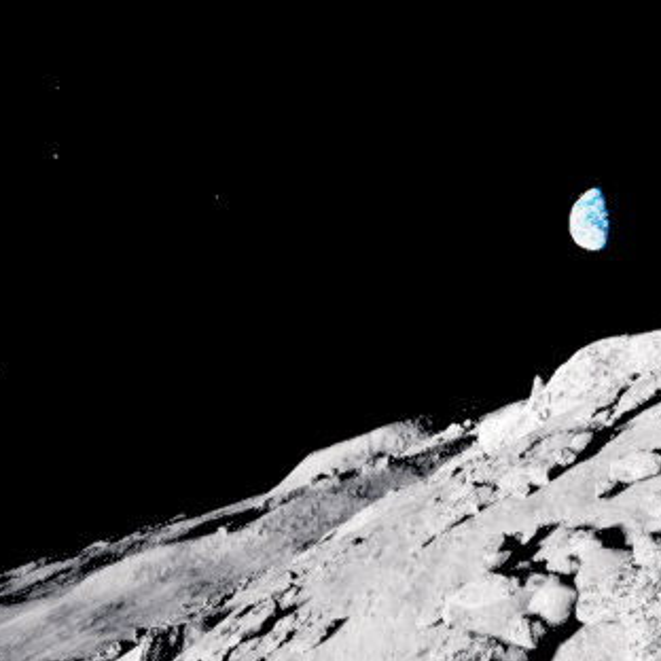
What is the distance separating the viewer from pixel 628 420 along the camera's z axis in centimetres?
1500

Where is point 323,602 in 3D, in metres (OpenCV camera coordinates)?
(-0.15, 7.65, 18.27)

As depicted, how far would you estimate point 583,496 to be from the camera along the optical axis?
1226 cm

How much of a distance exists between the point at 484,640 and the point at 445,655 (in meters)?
0.67

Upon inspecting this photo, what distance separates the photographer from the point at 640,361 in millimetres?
22018

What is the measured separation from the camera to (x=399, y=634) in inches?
478

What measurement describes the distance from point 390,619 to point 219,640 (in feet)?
34.3

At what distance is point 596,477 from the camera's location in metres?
12.6

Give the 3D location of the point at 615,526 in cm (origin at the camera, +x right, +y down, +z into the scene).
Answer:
(467, 324, 1038)

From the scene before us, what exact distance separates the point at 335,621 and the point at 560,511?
19.5 ft

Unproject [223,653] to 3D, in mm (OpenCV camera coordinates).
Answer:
(-3046, 9504, 19284)

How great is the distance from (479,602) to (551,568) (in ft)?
4.08

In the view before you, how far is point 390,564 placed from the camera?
1704 cm

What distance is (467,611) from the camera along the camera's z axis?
10267mm

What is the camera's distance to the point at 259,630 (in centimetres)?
1964

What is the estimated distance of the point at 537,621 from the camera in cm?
876
